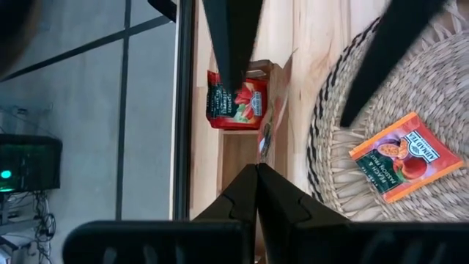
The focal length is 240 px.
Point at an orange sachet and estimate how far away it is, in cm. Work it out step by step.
Pixel: (403, 158)
Edge pixels: (387, 127), (423, 185)
Span in the image = √((423 − 387)² + (185 − 127)²) = 68 px
Real span ≈ 6.5 cm
Depth = focal length × real span / span in the image = 240 × 6.5 / 68 = 22.9 cm
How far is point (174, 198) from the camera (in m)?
0.38
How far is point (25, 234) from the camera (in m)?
2.44
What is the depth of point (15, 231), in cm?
229.1
